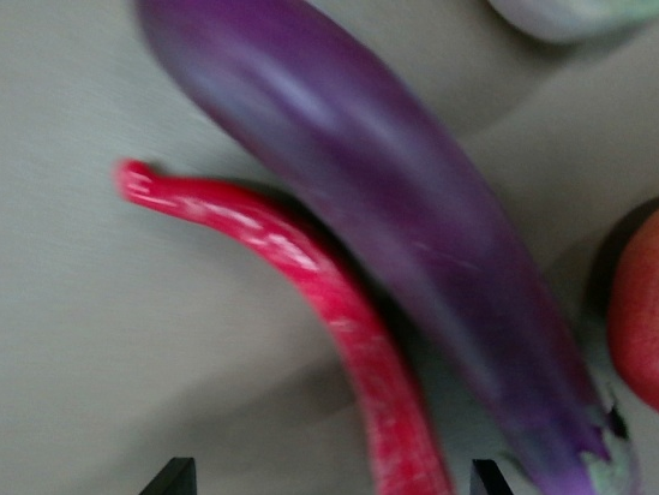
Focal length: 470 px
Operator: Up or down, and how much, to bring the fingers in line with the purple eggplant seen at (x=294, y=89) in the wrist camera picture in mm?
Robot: 111 up
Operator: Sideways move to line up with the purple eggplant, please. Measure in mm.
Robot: 4 to the left
